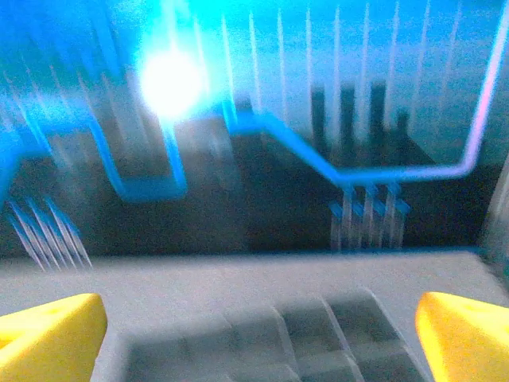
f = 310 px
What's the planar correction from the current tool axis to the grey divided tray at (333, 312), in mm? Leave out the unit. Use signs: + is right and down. [+93, +226]
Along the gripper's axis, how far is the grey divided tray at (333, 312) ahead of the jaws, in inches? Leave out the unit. 8.3
